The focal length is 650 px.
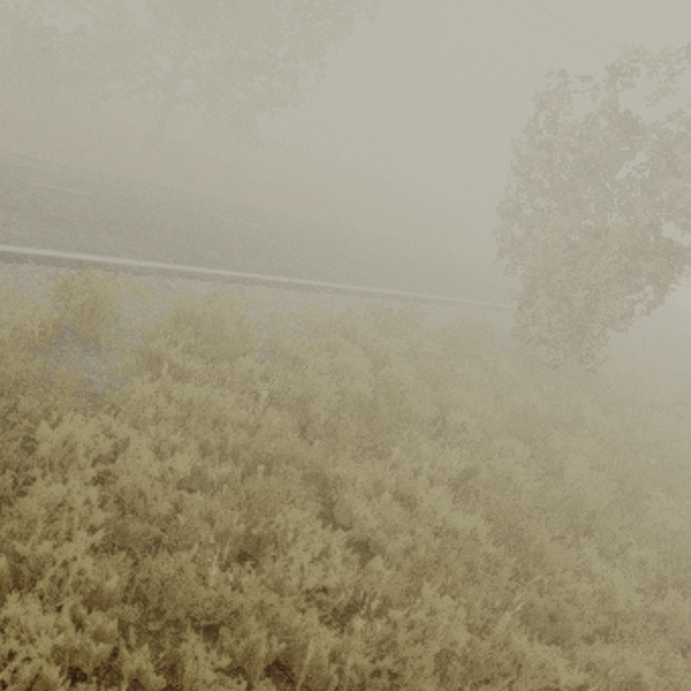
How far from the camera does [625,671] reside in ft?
16.2

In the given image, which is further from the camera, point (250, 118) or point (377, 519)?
point (250, 118)

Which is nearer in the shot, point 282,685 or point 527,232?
point 282,685

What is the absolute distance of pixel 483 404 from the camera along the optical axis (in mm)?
9578

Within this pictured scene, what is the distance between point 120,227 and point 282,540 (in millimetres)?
8486

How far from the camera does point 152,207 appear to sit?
47.1 feet

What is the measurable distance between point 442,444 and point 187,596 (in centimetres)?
542

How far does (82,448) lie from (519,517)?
423cm

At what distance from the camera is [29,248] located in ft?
29.5

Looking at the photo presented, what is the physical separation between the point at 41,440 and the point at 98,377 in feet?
6.91

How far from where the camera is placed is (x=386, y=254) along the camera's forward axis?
21034 millimetres

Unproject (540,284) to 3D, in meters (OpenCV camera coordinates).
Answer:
(3.82, -1.09, 14.46)

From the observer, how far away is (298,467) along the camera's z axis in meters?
6.32

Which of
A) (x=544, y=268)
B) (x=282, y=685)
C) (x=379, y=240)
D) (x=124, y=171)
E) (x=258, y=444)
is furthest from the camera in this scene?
(x=379, y=240)

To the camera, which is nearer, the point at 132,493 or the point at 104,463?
the point at 132,493

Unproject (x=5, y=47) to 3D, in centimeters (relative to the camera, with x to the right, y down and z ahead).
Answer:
(-1174, -1007, 2248)

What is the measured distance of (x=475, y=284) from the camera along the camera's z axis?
22365 mm

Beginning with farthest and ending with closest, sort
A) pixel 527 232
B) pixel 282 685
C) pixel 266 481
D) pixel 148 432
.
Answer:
pixel 527 232
pixel 148 432
pixel 266 481
pixel 282 685

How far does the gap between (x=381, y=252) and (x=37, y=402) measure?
1662 cm

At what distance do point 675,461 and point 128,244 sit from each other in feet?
31.1
